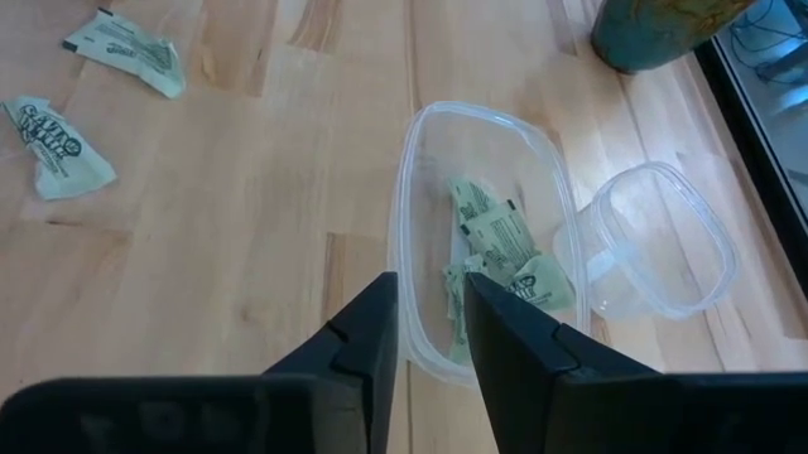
Prompt: Estimate the camera-relative 3D coordinates of the pale green packet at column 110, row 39. Units: millimetres. Axes: x right, y down, z forward.
Response: (-156, -99, 218)

